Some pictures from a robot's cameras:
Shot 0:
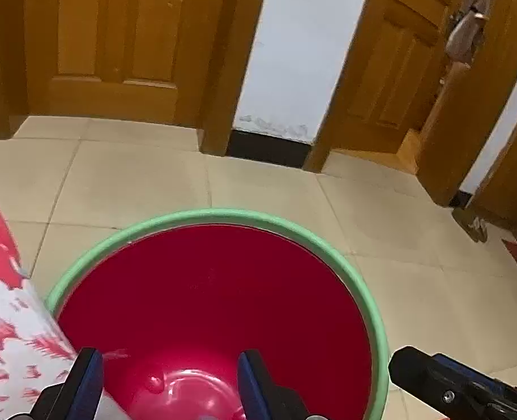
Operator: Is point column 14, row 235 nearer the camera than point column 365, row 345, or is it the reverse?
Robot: point column 365, row 345
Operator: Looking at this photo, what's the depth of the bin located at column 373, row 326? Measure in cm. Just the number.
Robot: 24.4
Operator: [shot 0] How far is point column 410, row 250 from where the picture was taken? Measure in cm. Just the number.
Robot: 137.4
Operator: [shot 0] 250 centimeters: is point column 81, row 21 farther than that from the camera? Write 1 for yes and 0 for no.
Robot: 0
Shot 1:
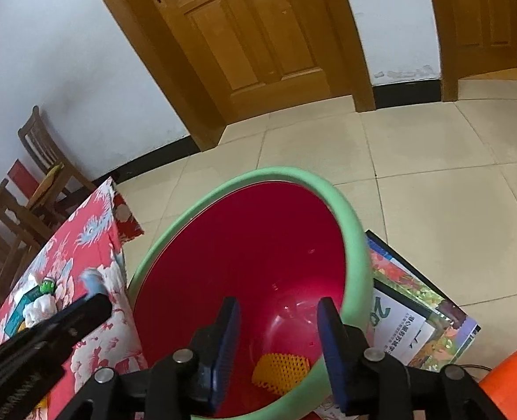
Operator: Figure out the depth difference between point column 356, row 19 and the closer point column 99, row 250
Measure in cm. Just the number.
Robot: 57.1
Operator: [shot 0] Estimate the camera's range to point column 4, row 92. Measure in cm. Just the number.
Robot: 104.5
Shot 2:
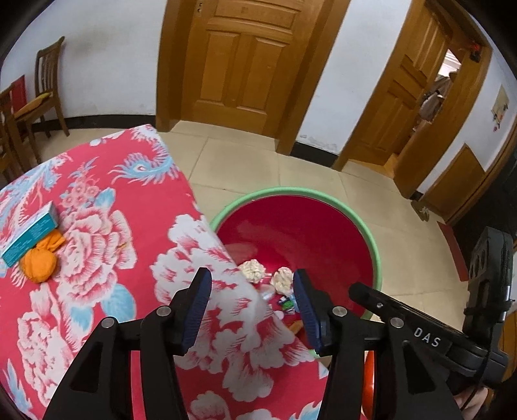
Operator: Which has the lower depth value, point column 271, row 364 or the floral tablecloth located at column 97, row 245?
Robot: point column 271, row 364
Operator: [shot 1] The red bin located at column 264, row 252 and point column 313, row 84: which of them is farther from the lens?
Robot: point column 313, row 84
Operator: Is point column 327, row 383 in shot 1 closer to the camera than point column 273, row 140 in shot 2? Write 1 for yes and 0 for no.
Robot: 1
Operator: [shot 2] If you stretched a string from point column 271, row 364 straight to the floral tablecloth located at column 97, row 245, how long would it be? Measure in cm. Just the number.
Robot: 19.7
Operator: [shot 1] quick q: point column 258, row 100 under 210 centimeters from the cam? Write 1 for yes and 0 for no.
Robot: 1
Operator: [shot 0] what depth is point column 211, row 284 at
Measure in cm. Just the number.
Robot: 33.7
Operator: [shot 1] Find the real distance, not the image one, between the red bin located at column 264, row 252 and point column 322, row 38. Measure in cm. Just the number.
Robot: 125.3
